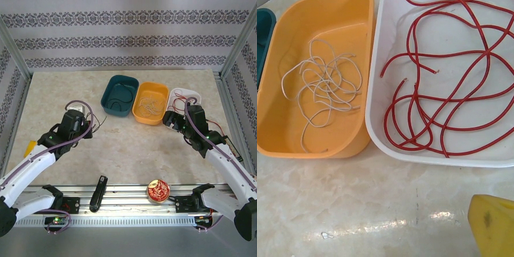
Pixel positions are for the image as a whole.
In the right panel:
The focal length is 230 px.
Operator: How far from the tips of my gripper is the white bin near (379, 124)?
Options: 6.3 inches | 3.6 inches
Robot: 6.3 inches
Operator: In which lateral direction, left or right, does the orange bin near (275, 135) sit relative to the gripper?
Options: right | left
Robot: left
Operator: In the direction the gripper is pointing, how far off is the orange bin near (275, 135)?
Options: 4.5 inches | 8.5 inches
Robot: 8.5 inches
